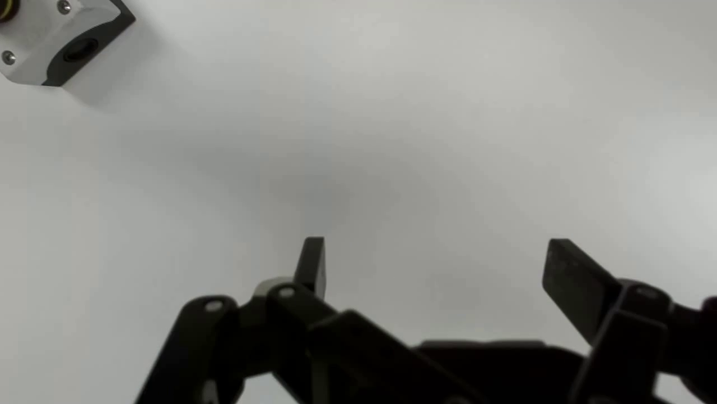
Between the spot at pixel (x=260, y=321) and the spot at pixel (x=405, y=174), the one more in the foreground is the spot at pixel (x=260, y=321).
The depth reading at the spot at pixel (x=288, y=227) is 0.340 m.
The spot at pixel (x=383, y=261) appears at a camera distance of 0.349 m.
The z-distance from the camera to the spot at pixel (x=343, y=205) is 0.336 m.
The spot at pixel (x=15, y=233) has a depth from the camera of 0.335 m.
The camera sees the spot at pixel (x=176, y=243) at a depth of 0.340 m.
